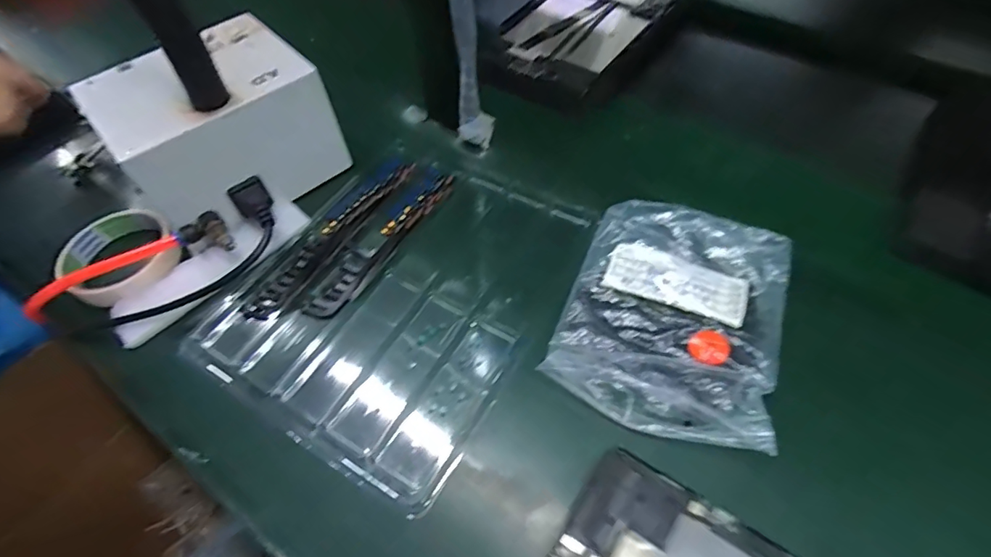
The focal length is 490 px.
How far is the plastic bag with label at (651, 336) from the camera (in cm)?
34.4
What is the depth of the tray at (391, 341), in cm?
38.3
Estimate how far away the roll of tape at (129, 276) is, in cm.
40.7
